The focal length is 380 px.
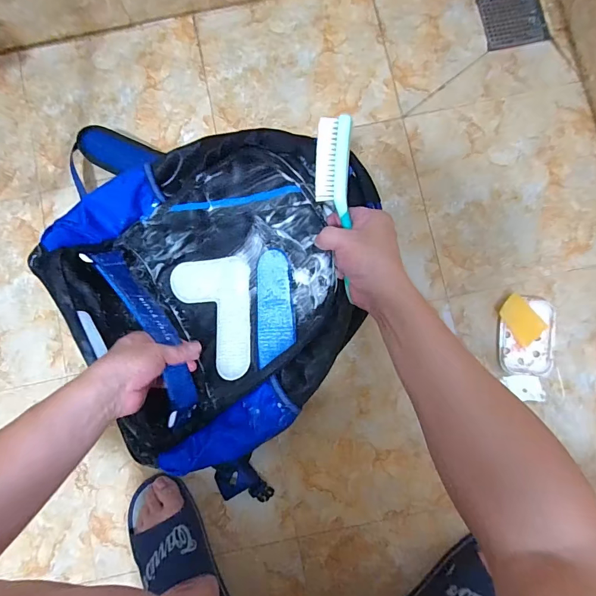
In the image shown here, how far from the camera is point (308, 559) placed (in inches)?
21.65

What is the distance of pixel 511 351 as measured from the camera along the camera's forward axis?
22.83 inches

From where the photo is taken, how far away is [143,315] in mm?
455

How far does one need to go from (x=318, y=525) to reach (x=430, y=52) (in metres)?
0.75

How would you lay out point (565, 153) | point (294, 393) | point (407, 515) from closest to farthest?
point (294, 393) → point (407, 515) → point (565, 153)

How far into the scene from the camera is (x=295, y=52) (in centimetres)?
63.3

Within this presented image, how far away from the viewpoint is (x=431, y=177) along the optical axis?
0.61 m

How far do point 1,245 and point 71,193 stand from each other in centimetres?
13.5

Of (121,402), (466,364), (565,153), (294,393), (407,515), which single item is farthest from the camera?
(565,153)

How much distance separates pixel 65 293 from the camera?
0.45m

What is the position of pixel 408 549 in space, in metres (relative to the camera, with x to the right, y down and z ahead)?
(0.158, 0.362, 0.546)

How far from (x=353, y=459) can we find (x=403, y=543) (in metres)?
0.13

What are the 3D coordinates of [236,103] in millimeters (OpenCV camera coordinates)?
(-101, -315, 627)

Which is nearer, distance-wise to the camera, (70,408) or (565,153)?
(70,408)

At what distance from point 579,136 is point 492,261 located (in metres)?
0.24

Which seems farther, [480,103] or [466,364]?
[480,103]

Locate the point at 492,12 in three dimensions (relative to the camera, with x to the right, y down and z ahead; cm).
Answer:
(31.8, -46.7, 64.6)

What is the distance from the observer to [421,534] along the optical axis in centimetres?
54.8

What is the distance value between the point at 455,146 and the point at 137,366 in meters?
0.56

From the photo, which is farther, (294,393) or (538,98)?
(538,98)

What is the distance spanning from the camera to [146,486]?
0.54 m

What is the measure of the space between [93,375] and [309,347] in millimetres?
235

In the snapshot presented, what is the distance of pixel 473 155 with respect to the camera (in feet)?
2.03
